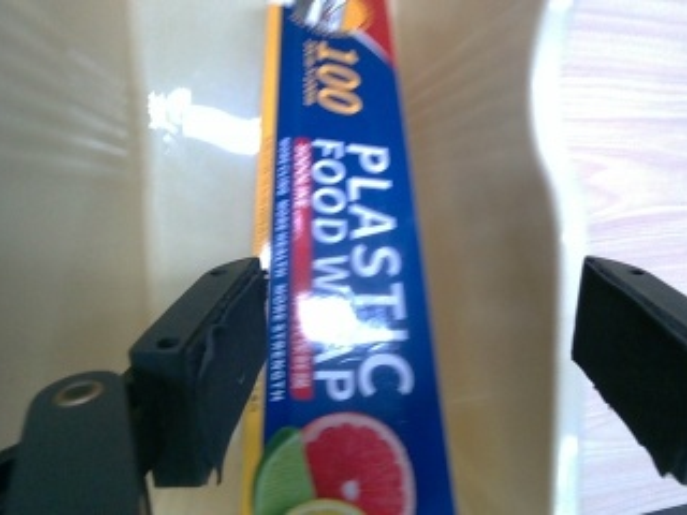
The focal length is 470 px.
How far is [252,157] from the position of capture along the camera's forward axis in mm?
260

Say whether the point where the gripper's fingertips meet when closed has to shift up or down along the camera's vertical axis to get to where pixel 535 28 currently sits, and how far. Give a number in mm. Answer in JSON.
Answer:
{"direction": "up", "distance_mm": 76}

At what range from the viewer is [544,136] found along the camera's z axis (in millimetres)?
136

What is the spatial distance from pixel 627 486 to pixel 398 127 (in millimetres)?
330

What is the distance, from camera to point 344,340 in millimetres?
142

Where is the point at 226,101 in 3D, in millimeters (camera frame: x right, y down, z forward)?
(-62, -83, 254)

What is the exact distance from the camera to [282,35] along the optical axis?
0.594 ft

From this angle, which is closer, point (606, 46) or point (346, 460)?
point (346, 460)

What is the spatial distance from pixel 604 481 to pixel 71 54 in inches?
15.92

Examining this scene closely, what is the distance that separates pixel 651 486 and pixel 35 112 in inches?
17.08

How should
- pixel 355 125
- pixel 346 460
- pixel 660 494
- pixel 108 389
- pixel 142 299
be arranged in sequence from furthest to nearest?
pixel 660 494
pixel 142 299
pixel 355 125
pixel 346 460
pixel 108 389

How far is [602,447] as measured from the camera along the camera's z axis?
0.322m

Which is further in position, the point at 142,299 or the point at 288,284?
the point at 142,299

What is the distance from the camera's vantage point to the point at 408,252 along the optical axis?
15.5cm

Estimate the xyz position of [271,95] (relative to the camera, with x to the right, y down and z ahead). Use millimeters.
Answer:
(-26, -59, 170)

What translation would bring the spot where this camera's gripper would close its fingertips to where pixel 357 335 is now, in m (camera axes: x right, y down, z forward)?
(-0.013, 0.016, 0.030)

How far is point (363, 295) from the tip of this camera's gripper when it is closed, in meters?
0.037

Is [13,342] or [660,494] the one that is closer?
[13,342]

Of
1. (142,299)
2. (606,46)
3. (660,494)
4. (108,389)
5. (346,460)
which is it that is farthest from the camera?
(660,494)

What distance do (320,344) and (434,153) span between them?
0.113 meters

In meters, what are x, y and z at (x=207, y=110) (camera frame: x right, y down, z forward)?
(-0.072, -0.078, 0.253)

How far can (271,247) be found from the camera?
14.6 centimetres

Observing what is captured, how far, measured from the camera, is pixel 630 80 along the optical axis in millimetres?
293

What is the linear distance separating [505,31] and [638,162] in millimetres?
208

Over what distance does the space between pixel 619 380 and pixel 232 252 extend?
0.215 m

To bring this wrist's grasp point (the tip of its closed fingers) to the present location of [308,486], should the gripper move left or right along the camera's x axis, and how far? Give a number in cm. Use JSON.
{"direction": "left", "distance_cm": 2.7}

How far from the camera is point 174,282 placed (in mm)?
257
